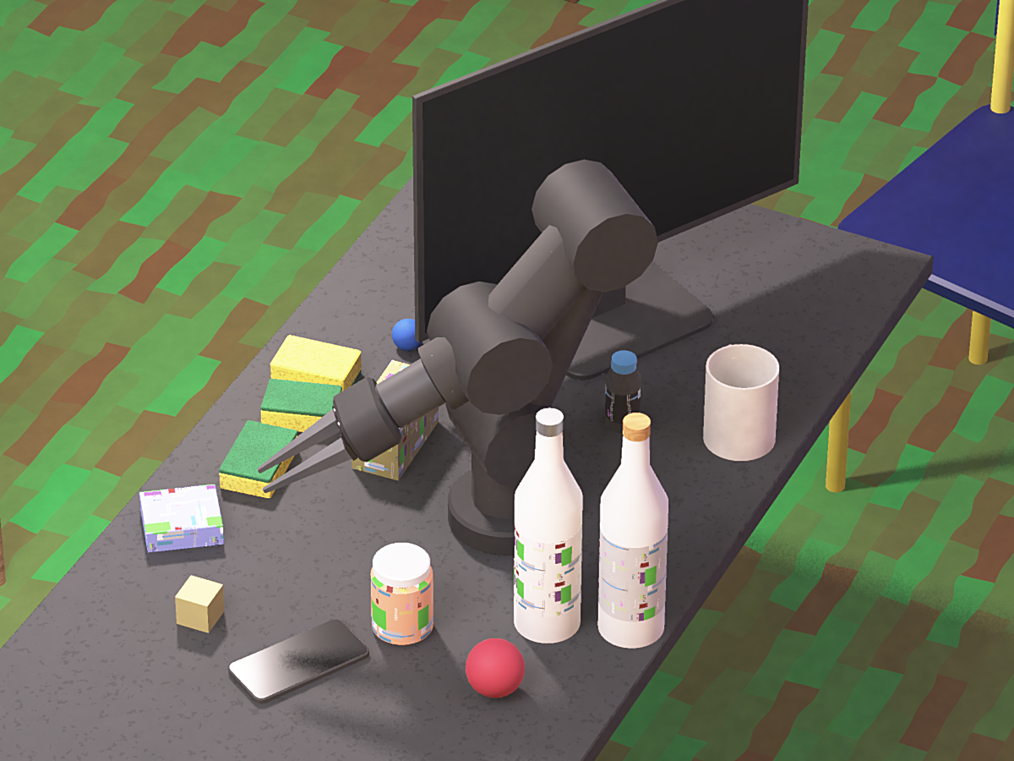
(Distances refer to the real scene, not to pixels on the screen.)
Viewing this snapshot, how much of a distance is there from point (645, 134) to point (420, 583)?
69.9 centimetres

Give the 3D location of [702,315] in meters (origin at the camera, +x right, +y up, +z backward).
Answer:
(0.244, 0.080, -5.500)

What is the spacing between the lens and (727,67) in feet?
17.661

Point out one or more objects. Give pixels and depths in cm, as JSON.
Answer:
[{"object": "mug", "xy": [740, 402], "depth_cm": 523.7}, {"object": "ball", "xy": [405, 335], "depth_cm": 543.2}]

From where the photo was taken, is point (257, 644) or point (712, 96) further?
point (712, 96)

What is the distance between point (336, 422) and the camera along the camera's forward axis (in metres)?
5.006

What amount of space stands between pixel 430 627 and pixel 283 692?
0.193 meters

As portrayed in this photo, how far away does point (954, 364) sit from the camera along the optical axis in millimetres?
6647

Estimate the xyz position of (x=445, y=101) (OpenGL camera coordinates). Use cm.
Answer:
(-7.1, 32.4, -512.7)

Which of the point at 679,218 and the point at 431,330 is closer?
the point at 431,330

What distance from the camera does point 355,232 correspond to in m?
6.905

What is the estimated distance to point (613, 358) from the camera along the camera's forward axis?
17.349 feet

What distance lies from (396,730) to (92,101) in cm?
247.4

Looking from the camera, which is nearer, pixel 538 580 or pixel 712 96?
pixel 538 580

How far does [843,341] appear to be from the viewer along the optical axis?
5477mm

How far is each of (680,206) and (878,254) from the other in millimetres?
303

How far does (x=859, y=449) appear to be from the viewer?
6489 mm

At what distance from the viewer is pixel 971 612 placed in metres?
6.207
